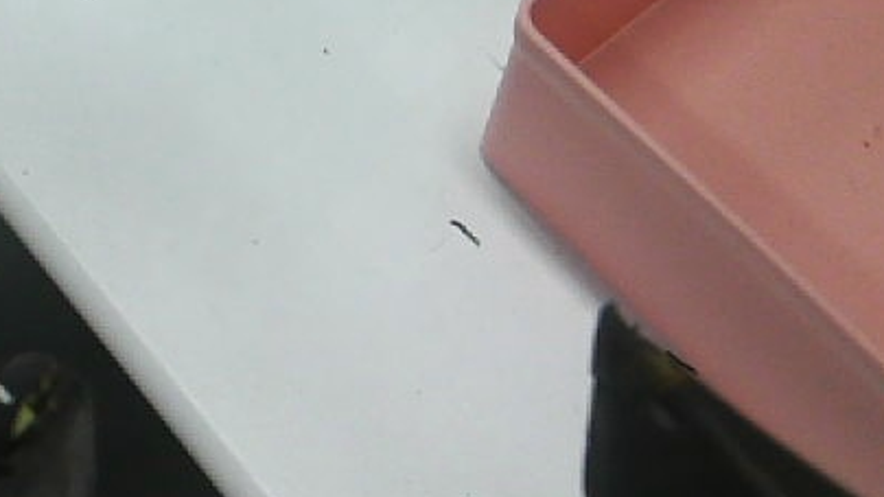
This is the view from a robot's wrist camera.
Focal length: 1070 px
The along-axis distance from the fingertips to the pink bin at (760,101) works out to 36.0 cm.
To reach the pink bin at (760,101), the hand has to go right.
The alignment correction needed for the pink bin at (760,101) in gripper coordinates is 19.3 cm to the right and 8.6 cm down.
